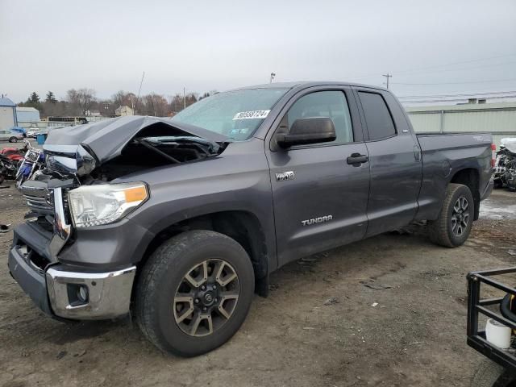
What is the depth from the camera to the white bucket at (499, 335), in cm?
186.8
